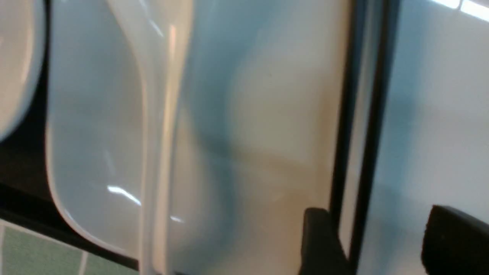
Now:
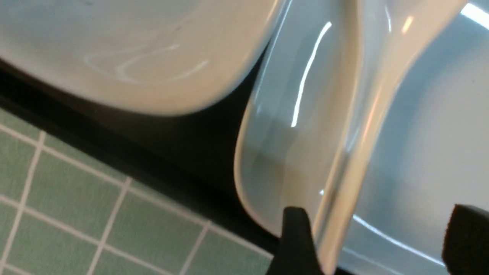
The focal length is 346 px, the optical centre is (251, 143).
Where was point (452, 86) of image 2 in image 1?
[253, 78]
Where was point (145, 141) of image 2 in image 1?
out of view
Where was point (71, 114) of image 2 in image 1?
out of view
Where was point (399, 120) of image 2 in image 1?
[214, 118]
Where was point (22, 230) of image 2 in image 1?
out of view
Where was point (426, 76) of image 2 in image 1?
[226, 71]
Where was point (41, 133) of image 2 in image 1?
out of view
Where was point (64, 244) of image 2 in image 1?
out of view
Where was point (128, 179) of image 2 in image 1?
out of view
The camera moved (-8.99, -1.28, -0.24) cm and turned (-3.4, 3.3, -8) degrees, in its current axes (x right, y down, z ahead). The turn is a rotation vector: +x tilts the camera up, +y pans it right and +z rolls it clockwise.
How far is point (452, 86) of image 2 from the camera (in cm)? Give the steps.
Match in image 1: (253, 78)
Lens distortion: small
Without the rotation = (253, 78) rotated by (3.4, -3.3, 8) degrees = (244, 56)
Parallax in x = 244 - 452 = -208 px
Pixels from centre = 244 - 251 = -7 px
Depth = (focal length * move right - pixels from centre * move ahead) / parallax = (346 * (-8.99) - (-7) * (-0.24)) / (-208) = (-3110.54 - 1.68) / (-208) = -3112.22 / (-208) = 15.0 cm
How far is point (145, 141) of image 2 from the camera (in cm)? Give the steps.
Match in image 1: out of view, so can't triangulate
Depth ~ 17.1 cm
